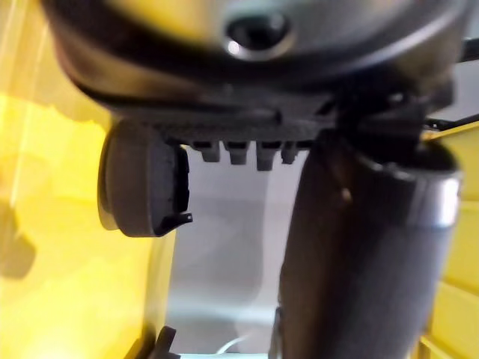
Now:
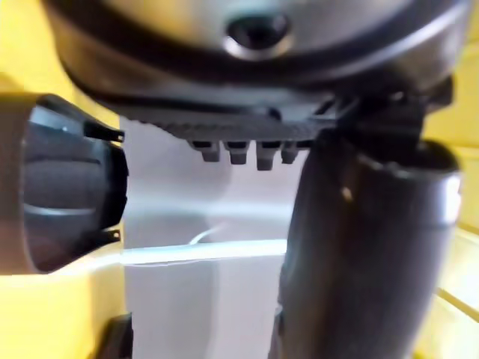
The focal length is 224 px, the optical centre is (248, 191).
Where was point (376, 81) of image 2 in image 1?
on the gripper
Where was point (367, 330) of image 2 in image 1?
on the gripper
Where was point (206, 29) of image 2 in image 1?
moved
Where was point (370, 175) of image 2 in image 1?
on the gripper
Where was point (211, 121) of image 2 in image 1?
on the gripper
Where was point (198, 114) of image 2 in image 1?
on the gripper
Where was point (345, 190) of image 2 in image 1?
on the gripper
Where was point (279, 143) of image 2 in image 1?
on the gripper
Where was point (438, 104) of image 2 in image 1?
on the gripper
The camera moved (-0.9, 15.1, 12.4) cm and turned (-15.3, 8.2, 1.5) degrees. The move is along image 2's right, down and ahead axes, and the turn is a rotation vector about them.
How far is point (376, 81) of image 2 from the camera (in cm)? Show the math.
Match in image 1: it moves with the camera, so can't triangulate
Estimated depth ≈ 4.5 cm
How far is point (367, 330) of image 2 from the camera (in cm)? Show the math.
Match in image 1: it moves with the camera, so can't triangulate
Estimated depth ≈ 4.7 cm
